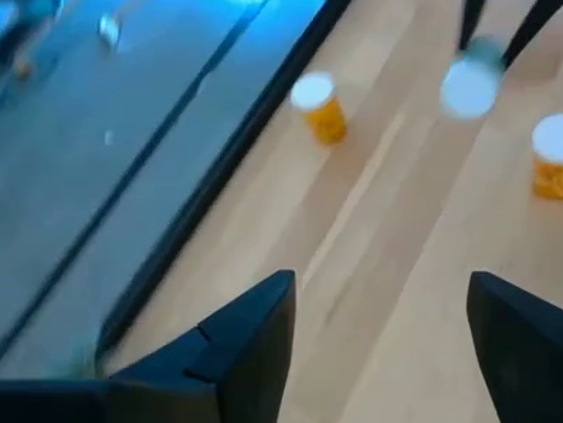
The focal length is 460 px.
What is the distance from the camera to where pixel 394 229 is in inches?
16.86

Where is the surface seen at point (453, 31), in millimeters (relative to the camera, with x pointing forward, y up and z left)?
(522, 212, -203)

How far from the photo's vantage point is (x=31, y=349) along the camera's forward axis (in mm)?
1755

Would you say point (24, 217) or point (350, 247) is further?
point (24, 217)

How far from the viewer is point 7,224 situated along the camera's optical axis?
86.13 inches

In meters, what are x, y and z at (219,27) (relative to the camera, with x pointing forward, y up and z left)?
(2.360, 0.918, 0.304)

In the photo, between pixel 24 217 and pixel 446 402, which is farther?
pixel 24 217

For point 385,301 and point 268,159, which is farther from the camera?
point 268,159

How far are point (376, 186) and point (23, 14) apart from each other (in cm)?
340.2

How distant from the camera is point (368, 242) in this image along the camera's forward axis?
1.423 ft

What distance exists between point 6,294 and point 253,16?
1.640 metres

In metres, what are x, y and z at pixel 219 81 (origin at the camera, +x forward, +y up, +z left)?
(2.137, 0.587, 0.274)

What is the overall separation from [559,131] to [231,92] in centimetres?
183.3

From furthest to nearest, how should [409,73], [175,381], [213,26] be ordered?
[213,26] > [409,73] > [175,381]

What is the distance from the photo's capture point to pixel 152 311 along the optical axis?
0.496 metres

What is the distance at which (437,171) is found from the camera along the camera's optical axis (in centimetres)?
44.0

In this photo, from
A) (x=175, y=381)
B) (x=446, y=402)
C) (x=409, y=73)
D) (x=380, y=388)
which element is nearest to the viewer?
(x=175, y=381)

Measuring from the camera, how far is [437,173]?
0.439m

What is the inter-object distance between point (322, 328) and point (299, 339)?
0.023 meters

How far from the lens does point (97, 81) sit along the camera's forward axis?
2.528 meters

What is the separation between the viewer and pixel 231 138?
1.822ft

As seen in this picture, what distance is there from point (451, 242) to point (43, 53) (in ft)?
10.240

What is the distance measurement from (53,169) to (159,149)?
0.583 metres
